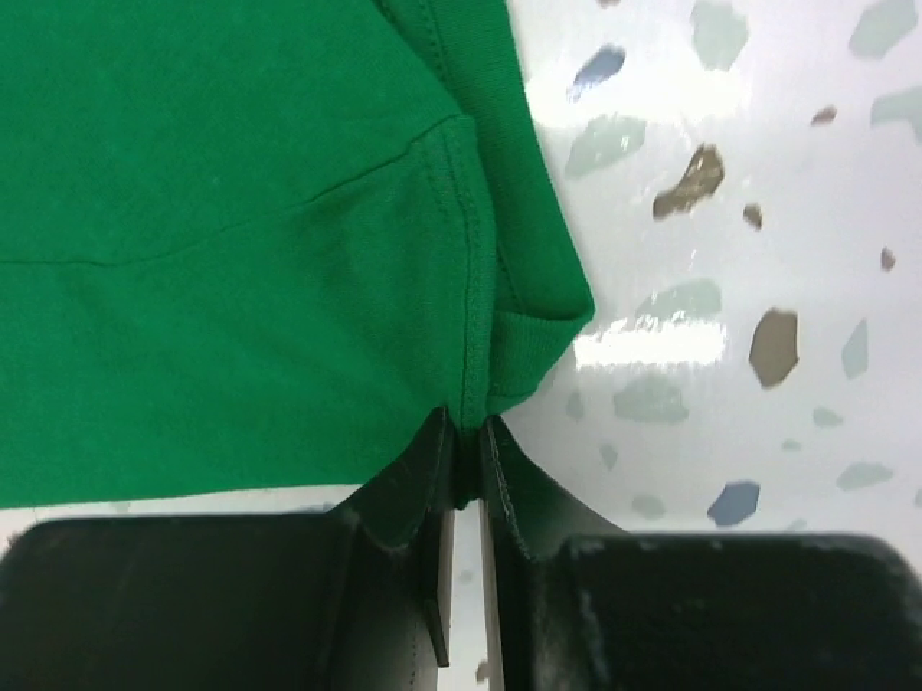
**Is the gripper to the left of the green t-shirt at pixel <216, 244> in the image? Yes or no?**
no

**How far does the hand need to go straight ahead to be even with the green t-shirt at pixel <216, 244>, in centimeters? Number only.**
2.9

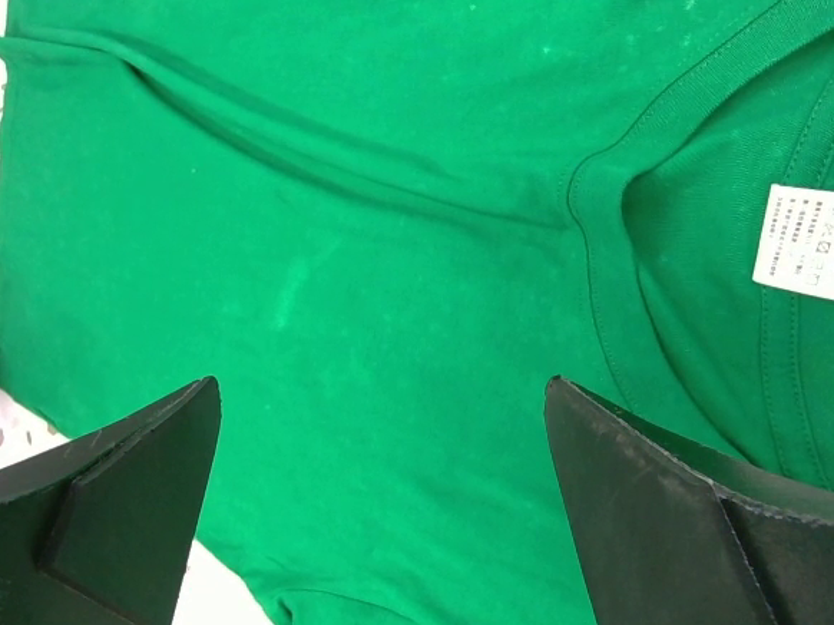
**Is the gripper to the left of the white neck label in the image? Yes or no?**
yes

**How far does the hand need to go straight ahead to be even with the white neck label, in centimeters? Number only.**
4.7

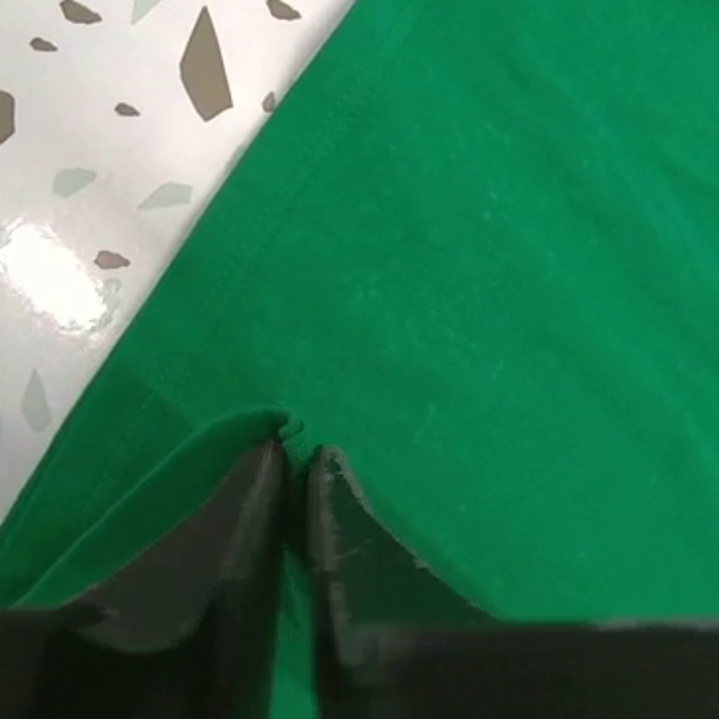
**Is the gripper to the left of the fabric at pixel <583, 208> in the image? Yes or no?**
yes

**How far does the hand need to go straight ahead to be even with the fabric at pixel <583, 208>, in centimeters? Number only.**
12.0

